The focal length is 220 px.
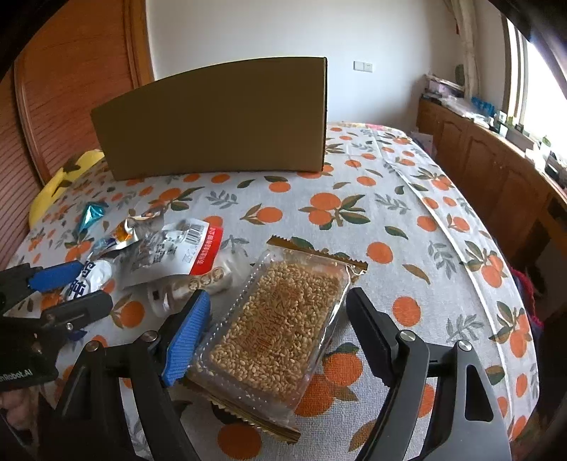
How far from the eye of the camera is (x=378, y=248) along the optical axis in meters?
0.146

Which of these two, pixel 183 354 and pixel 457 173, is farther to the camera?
pixel 457 173

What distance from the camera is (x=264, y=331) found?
0.090 meters

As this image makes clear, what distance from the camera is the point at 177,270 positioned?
11.1 centimetres

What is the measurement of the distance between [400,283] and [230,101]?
0.207 metres

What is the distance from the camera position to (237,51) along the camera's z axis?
4.514 ft

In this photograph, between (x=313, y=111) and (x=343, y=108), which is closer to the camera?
(x=313, y=111)

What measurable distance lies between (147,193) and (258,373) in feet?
0.758

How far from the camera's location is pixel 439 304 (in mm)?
108

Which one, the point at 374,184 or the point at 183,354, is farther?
the point at 374,184

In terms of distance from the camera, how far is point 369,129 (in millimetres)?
342

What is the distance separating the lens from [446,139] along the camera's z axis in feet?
3.914

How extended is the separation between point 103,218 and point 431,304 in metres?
0.321

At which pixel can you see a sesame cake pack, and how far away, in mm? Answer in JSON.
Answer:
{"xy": [280, 326], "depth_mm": 91}

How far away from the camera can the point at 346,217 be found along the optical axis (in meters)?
0.173

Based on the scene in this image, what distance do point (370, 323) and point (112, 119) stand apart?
0.321 m

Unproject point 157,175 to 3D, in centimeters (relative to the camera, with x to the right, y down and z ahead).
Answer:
(-15.9, -7.8, 24.9)

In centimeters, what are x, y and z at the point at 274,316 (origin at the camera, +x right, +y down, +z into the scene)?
(-0.1, 3.8, 9.5)
